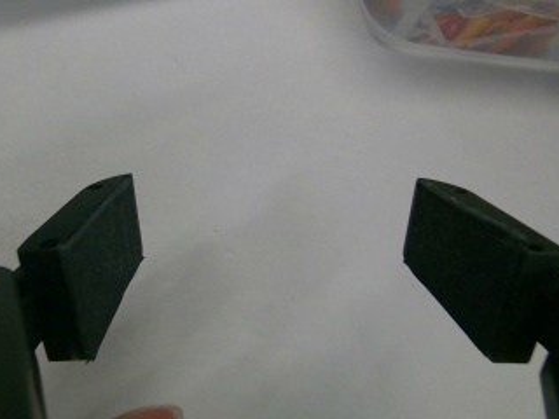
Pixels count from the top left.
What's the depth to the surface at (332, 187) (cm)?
18

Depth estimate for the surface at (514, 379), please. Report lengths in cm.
16

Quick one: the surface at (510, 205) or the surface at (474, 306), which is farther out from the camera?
surface at (510, 205)

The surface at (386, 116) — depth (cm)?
21

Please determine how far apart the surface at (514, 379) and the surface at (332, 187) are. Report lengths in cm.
11

